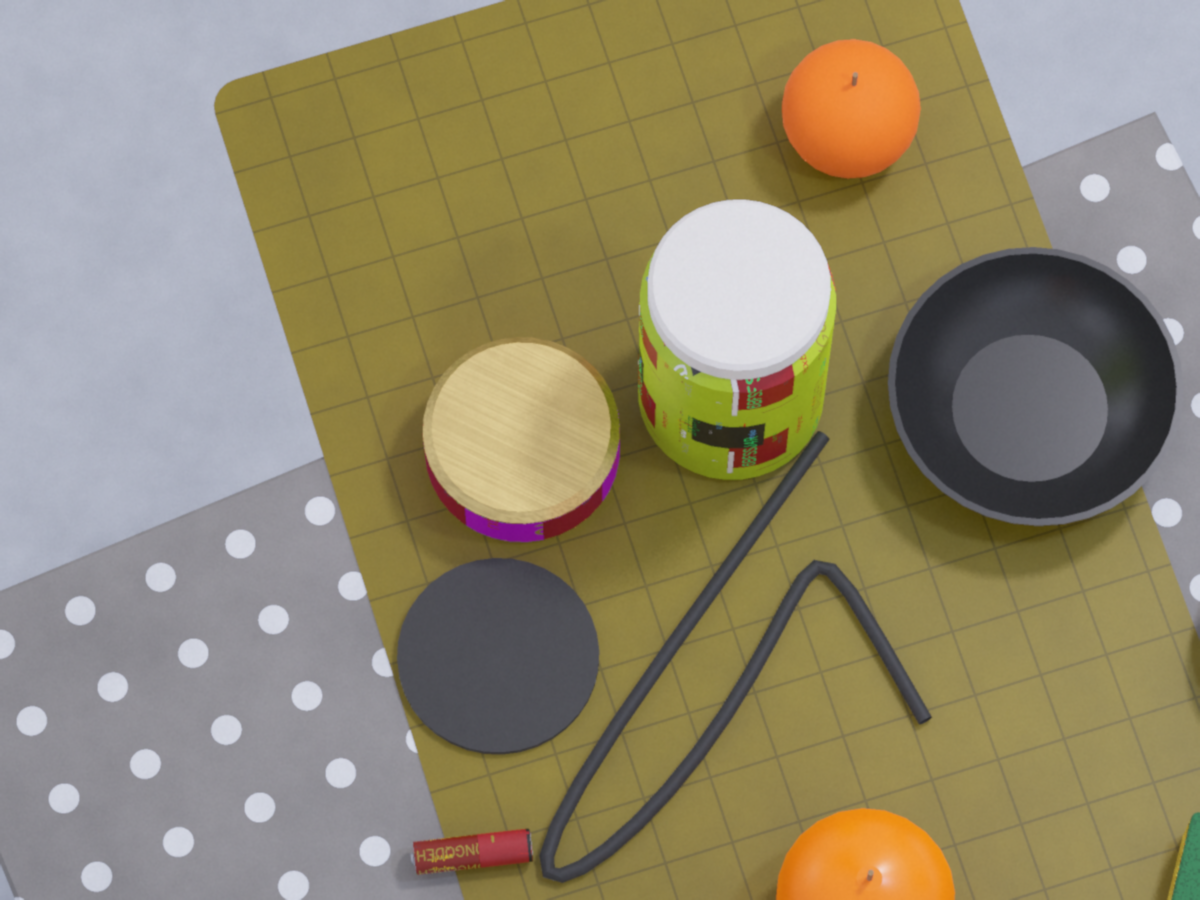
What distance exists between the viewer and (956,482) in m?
2.05

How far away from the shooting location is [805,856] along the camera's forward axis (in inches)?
77.20

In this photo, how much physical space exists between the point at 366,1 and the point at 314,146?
2.509 ft

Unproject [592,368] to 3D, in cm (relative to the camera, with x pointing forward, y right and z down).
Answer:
(205.7, -0.3, -3.5)

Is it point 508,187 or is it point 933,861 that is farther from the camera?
point 508,187

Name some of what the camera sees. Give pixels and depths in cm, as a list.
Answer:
- jar [735, 339]: 194.6 cm
- battery [472, 851]: 200.6 cm

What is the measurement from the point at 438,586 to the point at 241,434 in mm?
750

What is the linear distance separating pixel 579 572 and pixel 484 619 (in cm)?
4.7

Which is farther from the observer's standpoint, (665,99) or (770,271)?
(665,99)

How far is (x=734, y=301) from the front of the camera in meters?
1.95

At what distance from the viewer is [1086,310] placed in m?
2.08

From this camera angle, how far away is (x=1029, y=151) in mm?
2846

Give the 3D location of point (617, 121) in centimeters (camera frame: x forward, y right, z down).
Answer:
(212.9, 0.8, -14.7)

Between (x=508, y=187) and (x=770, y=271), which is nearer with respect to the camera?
(x=770, y=271)

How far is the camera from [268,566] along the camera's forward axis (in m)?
2.06

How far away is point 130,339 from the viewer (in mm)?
2807

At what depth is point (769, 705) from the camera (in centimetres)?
204.1

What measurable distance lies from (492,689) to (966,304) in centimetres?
26.9
